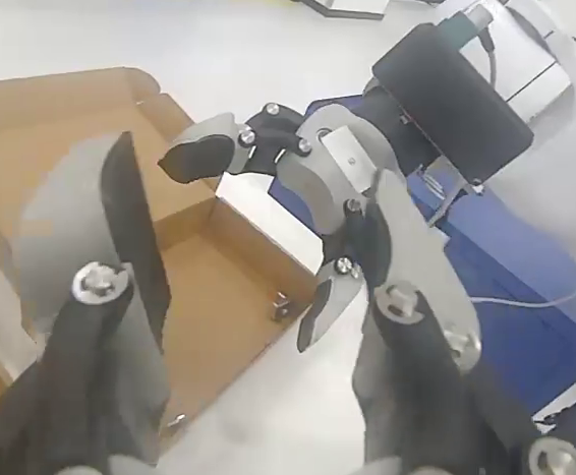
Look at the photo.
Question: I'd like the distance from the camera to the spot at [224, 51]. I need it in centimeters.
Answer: Looks like 296.6 cm.

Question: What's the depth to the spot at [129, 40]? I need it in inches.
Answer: Roughly 101.9 in.

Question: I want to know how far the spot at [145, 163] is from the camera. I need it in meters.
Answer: It's 0.693 m away.

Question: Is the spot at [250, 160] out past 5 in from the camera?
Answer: Yes

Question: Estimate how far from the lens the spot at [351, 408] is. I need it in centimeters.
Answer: Approximately 65.0 cm.

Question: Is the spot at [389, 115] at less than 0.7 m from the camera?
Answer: Yes

